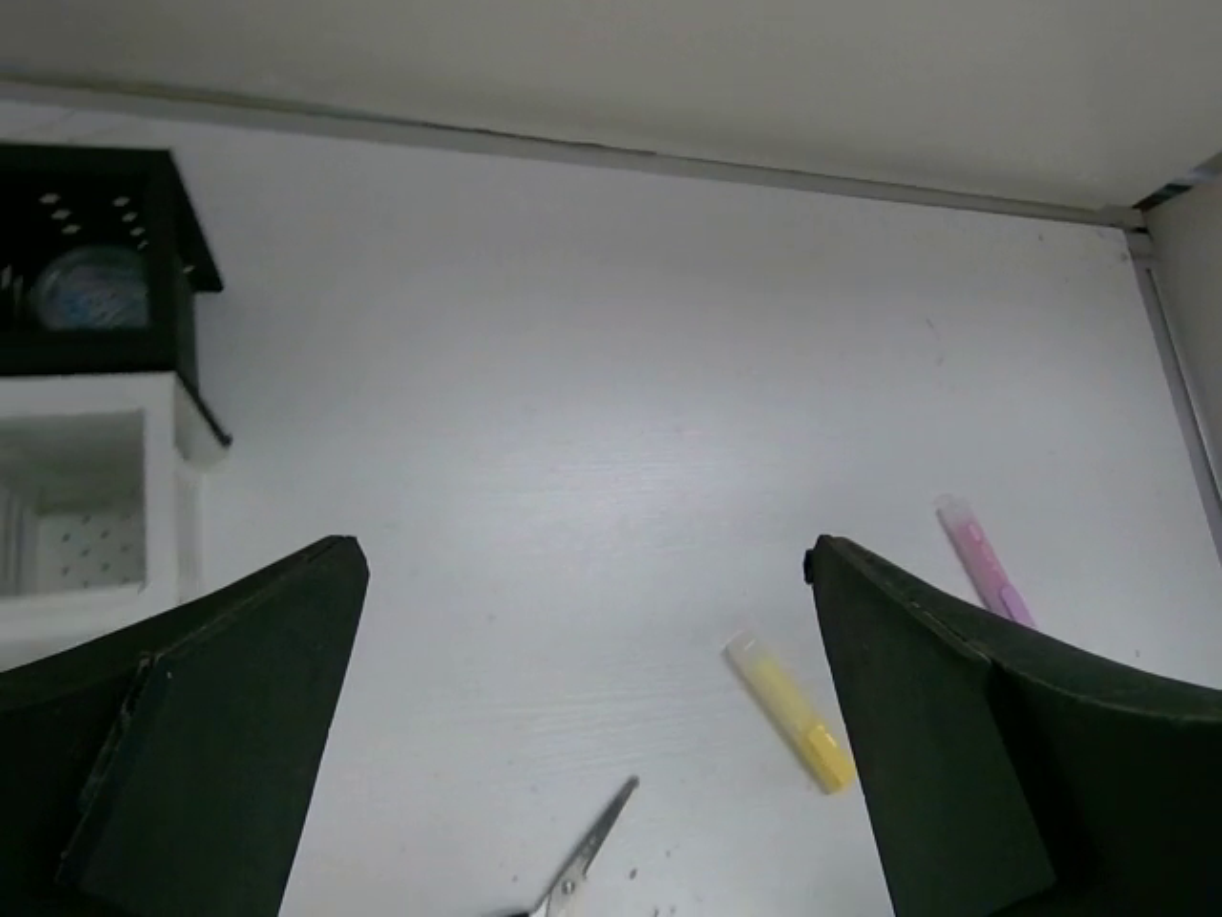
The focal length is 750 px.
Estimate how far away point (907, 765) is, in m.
0.102
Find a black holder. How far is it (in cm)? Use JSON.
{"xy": [69, 199], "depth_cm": 34.5}
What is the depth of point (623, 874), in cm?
44.1
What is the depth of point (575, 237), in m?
0.547
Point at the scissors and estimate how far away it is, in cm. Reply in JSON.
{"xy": [566, 883], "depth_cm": 42.8}
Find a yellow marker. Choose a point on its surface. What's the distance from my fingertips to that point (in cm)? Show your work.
Where the fingertips would meet: at (586, 550), depth ≈ 14.9 cm
Yellow marker: at (770, 682), depth ≈ 49.5 cm
Forward = object depth − fingertip depth = 49.5 − 14.9 = 34.6 cm
Right of the fingertips ≈ 10.8 cm
Down from the fingertips ≈ 12.5 cm
Straight-line distance = √(forward² + right² + down²) = √(34.6² + 10.8² + 12.5²) = 38.3 cm
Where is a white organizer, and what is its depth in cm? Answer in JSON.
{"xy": [104, 453], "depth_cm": 34.9}
